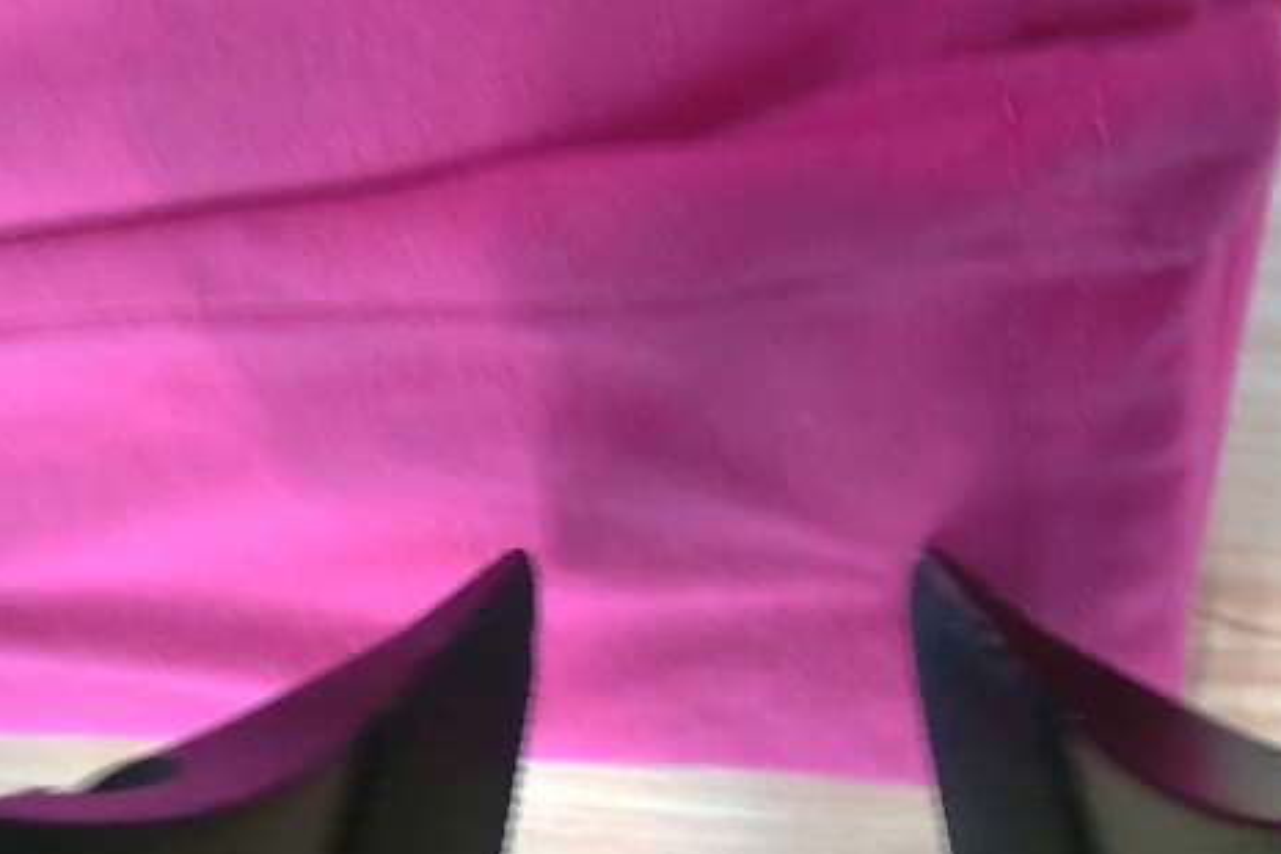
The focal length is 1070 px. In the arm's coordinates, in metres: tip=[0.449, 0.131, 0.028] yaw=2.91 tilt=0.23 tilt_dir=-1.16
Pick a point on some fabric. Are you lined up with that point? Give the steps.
Fabric: pixel (709, 191)
Going straight down, the gripper lands at: (725, 566)
Gap right in the picture ≈ -0.001 m
Gap up in the picture ≈ 0.059 m
Picture right, in the arm's axes = (cos(yaw), sin(yaw)) = (cos(2.91), sin(2.91)) = (-0.973, 0.230)
Picture up, in the arm's axes = (-sin(yaw), cos(yaw)) = (-0.230, -0.973)
Move = gap right * picture right + gap up * picture up = -0.001 * (-0.973, 0.230) + 0.059 * (-0.230, -0.973) = (-0.013, -0.058) m
Goal = tip + move = (0.449, 0.131) + (-0.013, -0.058) = (0.436, 0.073) m
Distance to move = sqrt((-0.013)^2 + (-0.058)^2) = 0.059 m
Lined up (within 0.02 m)? 0.059 >= 0.02, so no
